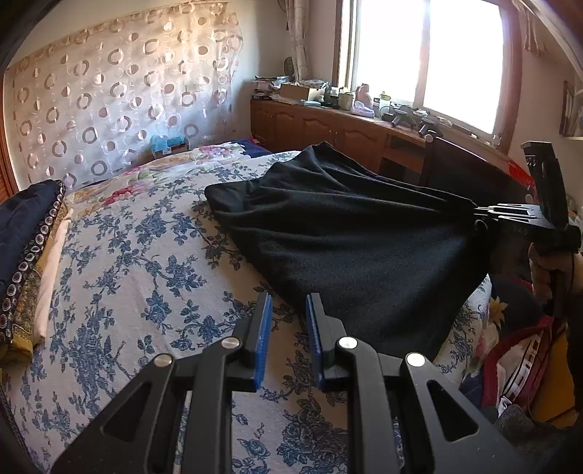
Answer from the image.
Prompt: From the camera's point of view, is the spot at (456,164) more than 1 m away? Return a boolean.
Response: False

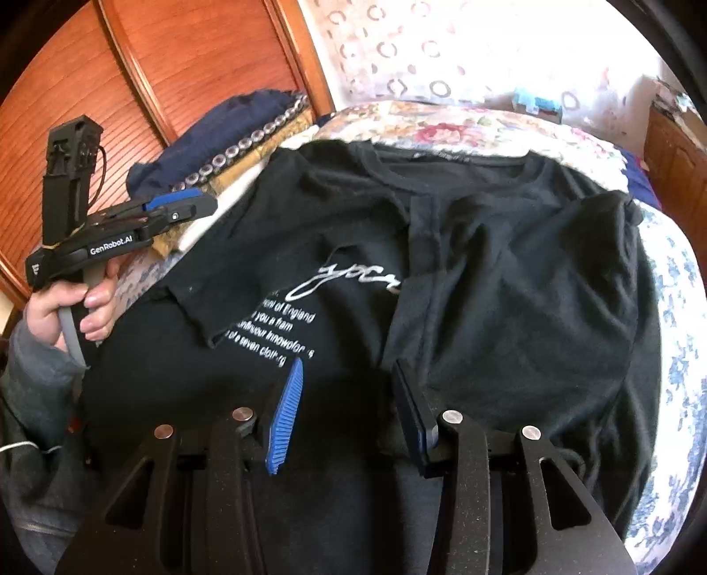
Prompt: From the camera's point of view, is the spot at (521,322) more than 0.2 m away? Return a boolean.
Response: False

